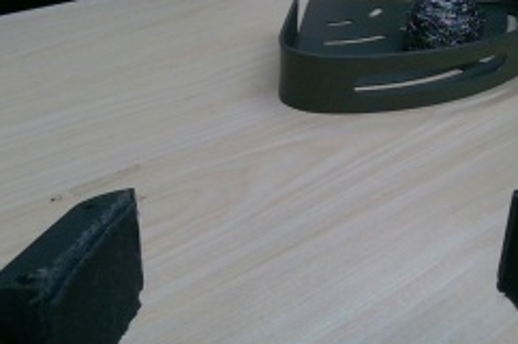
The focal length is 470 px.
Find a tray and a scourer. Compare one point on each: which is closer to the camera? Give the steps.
Tray: at (341, 90), depth ~ 29.7 cm
Scourer: at (446, 18), depth ~ 34.3 cm
Compare the depths: 29.7 < 34.3
Answer: tray
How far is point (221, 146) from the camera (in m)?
0.28
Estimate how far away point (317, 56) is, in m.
0.29
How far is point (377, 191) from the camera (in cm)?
25.1
